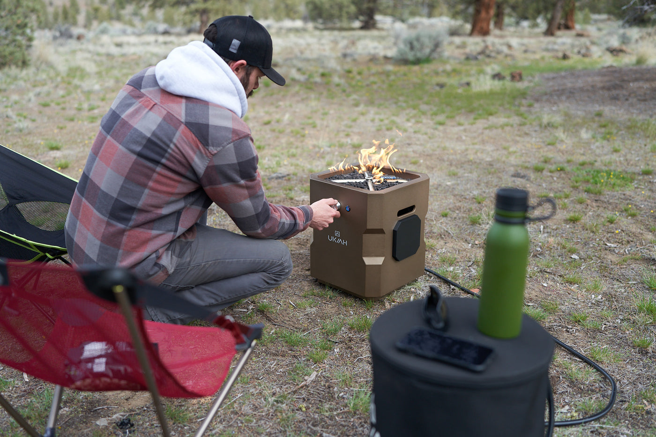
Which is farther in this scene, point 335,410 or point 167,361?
point 335,410

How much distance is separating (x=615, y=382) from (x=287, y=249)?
1.67 meters

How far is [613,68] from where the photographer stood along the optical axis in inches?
493

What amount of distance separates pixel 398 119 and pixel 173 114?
6.87 meters

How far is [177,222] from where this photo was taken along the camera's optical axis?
221 cm

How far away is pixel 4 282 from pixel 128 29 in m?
33.3

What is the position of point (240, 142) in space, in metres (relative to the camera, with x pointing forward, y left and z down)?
(2.10, 0.37, -0.32)

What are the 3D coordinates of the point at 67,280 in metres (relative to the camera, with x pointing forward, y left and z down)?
(1.27, 0.67, 0.16)

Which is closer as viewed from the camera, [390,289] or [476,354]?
[476,354]

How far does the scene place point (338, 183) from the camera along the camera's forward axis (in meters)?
2.86

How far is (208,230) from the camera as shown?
250 centimetres

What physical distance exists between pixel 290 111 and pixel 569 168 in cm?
502

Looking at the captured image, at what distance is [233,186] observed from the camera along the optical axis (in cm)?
218

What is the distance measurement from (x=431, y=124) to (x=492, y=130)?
1.02 m

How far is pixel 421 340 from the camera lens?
1.46m

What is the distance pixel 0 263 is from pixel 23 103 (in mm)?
9536

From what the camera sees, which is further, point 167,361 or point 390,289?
point 390,289

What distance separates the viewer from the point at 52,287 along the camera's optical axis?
1.31 meters

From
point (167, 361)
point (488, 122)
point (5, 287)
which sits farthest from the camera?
point (488, 122)

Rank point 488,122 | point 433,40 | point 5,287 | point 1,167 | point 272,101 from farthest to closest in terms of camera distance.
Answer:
point 433,40 > point 272,101 > point 488,122 > point 1,167 > point 5,287

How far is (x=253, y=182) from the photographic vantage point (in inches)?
88.0

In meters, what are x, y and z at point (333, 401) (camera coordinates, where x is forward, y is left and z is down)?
(2.18, -0.03, 0.81)

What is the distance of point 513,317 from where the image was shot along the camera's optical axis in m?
1.47
